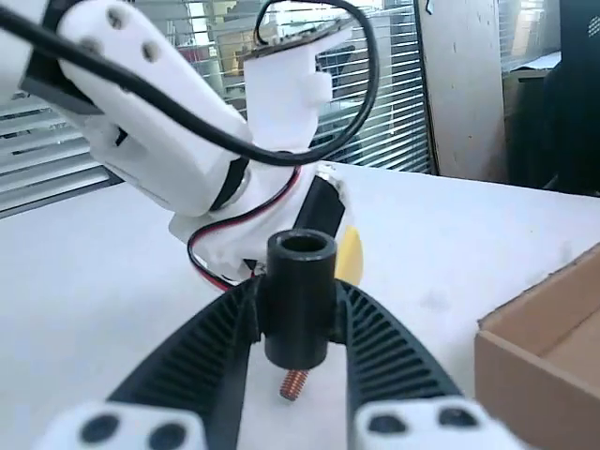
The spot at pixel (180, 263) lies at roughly 13.9in from the camera.
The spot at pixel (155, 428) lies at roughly 2.7in from the camera.
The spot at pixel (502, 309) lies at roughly 7.2in from the camera.
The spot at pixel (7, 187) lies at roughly 21.8in from the camera.
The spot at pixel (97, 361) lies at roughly 9.8in from the camera.
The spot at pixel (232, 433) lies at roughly 3.6in from the camera.
